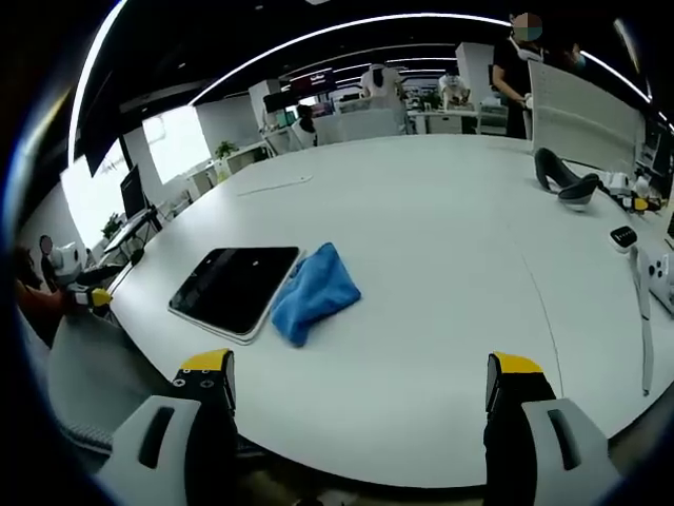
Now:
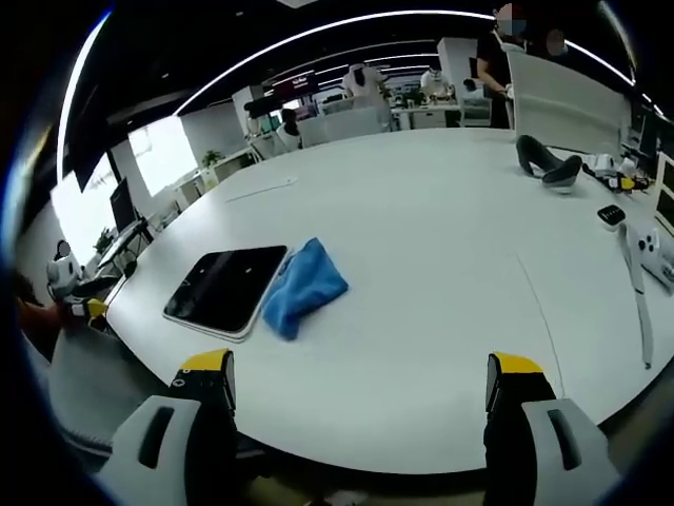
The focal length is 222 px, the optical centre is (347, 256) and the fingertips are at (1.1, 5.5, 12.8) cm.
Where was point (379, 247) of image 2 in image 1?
[393, 255]
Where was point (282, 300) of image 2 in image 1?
[293, 306]
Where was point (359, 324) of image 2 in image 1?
[370, 334]
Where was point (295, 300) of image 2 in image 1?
[306, 307]
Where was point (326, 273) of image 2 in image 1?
[339, 280]
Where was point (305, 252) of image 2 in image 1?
[319, 257]
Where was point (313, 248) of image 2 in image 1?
[326, 253]
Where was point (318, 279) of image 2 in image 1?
[330, 286]
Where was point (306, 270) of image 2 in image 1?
[319, 276]
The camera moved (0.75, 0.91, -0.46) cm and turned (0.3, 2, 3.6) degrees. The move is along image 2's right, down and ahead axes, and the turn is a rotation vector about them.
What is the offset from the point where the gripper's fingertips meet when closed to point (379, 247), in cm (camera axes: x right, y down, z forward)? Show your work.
Match in image 1: (393, 255)
Lens distortion: small
Without the rotation = (393, 255) rotated by (-0.3, -2, -3.6) degrees = (385, 254)
Parallax in y = 254 - 247 = 7 px, too small to triangulate
Depth by eye ≈ 28.8 cm
Right of the camera = (x - centre x) * depth / focal length = (379 - 347) * 28.8 / 222 = 4.2 cm
Down from the camera = (y - centre y) * depth / focal length = (247 - 256) * 28.8 / 222 = -1.2 cm
Offset = (right, down, depth) - fingertips = (4.2, -1.2, 28.8) - (1.1, 5.5, 12.8) = (3.1, -6.7, 16.0) cm
Between the fingers? no
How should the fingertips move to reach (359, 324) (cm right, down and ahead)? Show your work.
Match in image 1: (370, 334)
Lens distortion: too large to triangulate
Depth by eye ≈ 20.5 cm
Right of the camera = (x - centre x) * depth / focal length = (359 - 347) * 20.5 / 222 = 1.1 cm
Down from the camera = (y - centre y) * depth / focal length = (324 - 256) * 20.5 / 222 = 6.3 cm
Offset = (right, down, depth) - fingertips = (1.1, 6.3, 20.5) - (1.1, 5.5, 12.8) = (0.0, 0.8, 7.7) cm
Between the fingers? no
